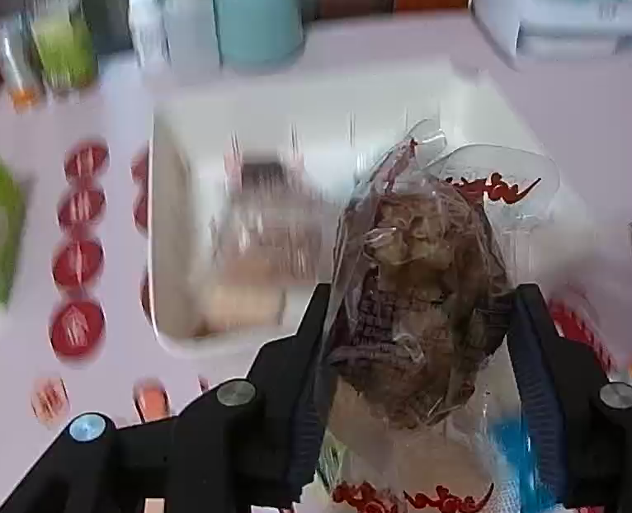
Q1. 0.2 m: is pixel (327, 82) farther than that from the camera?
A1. yes

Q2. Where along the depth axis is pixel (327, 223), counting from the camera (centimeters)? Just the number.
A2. 38.7

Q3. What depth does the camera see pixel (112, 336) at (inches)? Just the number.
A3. 15.8

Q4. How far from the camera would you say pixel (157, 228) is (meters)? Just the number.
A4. 0.361

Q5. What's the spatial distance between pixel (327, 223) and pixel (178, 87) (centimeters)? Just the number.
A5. 32.6

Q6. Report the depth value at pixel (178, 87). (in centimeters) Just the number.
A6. 59.0

